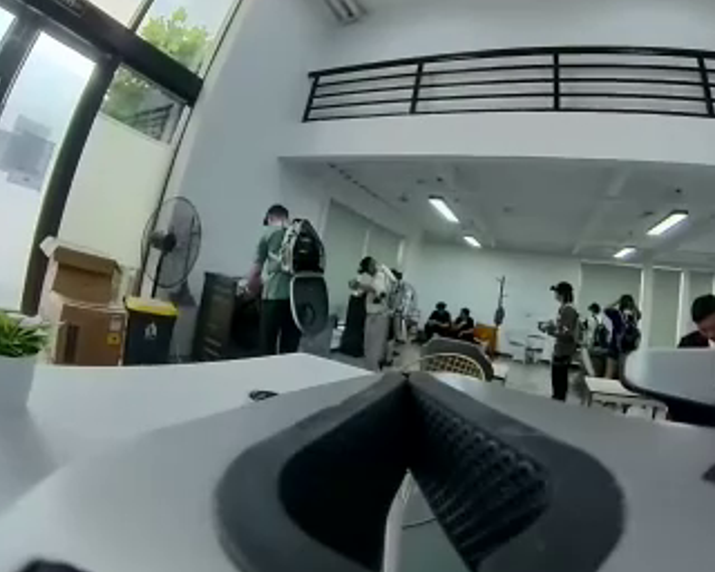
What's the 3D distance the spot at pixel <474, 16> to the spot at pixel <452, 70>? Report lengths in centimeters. 86.1
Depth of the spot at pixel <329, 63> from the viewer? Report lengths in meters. 3.950
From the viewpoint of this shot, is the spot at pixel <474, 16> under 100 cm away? no
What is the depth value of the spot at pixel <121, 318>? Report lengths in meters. 2.272
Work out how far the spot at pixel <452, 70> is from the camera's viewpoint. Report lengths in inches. 119.3
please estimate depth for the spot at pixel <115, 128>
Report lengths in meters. 2.542
